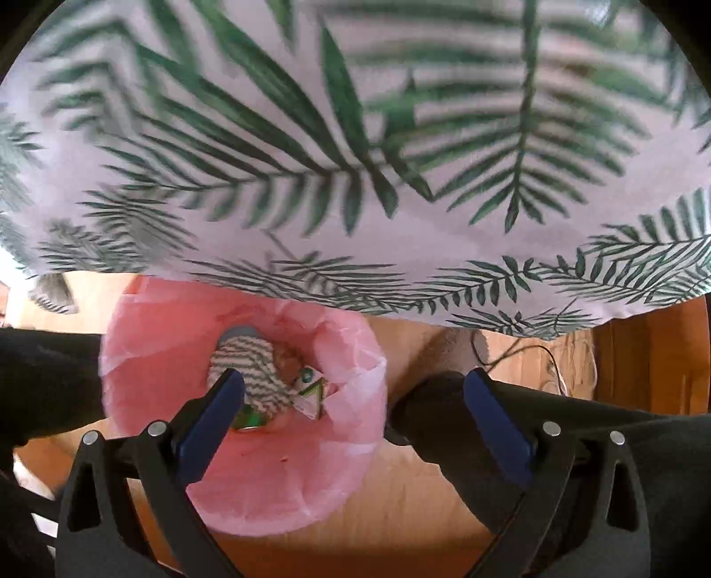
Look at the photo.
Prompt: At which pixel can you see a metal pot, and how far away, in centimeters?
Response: Not in this picture.

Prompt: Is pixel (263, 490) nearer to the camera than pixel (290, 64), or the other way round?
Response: Pixel (290, 64).

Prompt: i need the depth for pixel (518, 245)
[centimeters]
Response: 10.3 cm.

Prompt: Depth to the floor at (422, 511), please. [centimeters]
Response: 44.0 cm.

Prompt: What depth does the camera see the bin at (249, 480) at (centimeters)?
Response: 27.2 cm.

